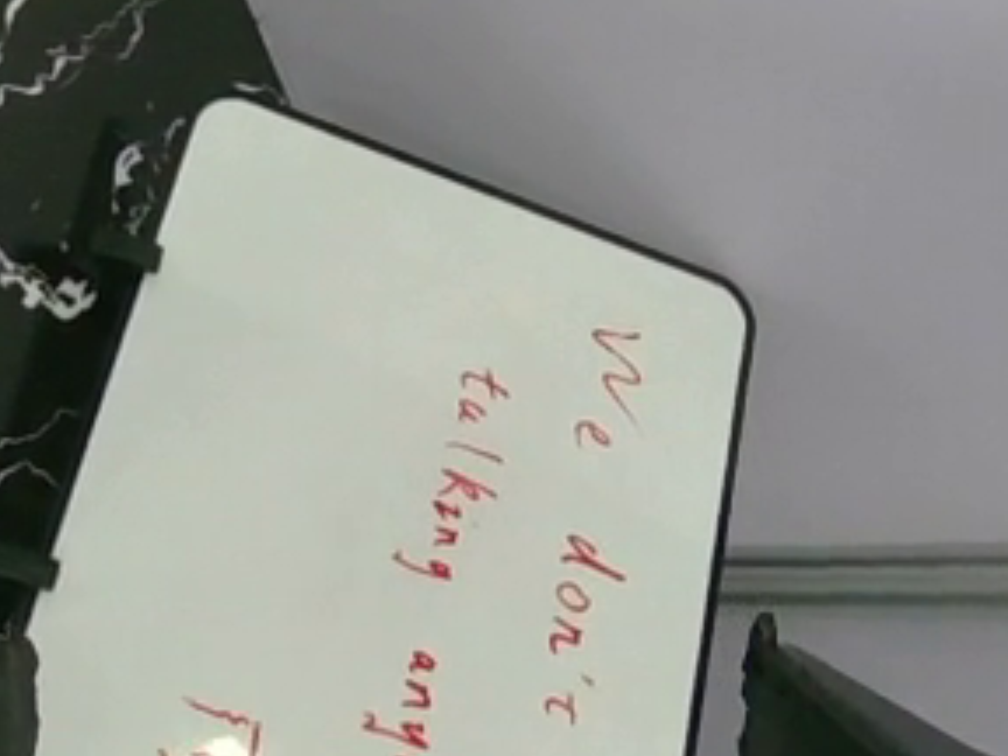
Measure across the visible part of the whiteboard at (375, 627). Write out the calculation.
Actual size ≈ 28.5 cm
Endpoints: (60, 580), (697, 676)
Apparent size = sqrt((697 - 60)^2 + (676 - 580)^2) = 644 px
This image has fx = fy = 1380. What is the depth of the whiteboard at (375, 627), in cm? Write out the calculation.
Depth = focal length * actual size / apparent size = 1380 * 28.5 / 644 = 61.1 cm
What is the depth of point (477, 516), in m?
0.615
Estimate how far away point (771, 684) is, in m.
0.134
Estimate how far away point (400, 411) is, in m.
0.618
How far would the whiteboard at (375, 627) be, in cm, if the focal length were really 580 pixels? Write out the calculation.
Depth = focal length * actual size / apparent size = 580 * 28.5 / 644 = 25.7 cm
